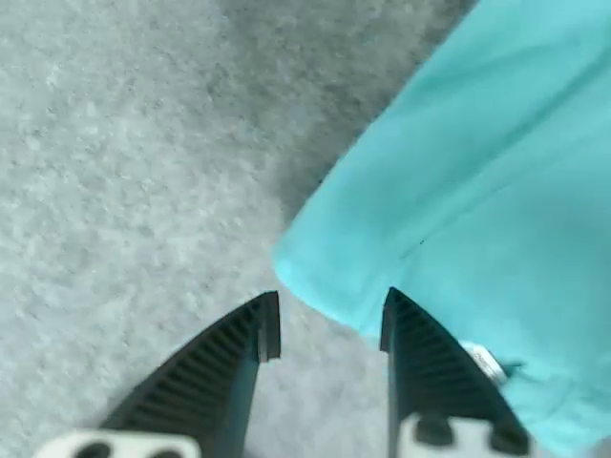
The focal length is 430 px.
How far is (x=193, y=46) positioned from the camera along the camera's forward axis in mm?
174

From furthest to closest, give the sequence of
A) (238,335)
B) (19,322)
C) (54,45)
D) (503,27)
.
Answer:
(19,322) → (54,45) → (503,27) → (238,335)

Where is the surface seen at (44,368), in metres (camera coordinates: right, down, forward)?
(-0.139, 0.075, 0.232)

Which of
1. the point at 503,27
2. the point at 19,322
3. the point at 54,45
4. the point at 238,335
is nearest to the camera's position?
the point at 238,335

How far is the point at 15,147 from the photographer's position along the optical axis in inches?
7.78

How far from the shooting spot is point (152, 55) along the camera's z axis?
0.581ft

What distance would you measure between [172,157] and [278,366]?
4.32 inches

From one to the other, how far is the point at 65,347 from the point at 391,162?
19.1cm

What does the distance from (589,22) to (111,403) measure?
0.273 meters

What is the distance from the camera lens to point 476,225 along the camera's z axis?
0.536ft

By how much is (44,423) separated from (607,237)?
29.2 cm

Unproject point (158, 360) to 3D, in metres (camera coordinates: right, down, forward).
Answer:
(-0.074, 0.066, 0.218)

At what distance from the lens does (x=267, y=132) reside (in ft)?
0.586

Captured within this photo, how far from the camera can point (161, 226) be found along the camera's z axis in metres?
0.198

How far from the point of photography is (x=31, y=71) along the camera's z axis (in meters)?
0.187

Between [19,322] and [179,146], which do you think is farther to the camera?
[19,322]

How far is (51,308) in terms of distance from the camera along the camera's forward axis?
0.219 m

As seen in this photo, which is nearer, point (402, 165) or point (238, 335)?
point (238, 335)

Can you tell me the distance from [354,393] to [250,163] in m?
0.119

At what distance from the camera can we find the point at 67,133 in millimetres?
192

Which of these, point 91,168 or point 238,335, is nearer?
point 238,335

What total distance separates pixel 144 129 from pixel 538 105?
0.508 ft

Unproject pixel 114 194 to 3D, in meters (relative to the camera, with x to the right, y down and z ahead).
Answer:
(-0.086, -0.016, 0.197)
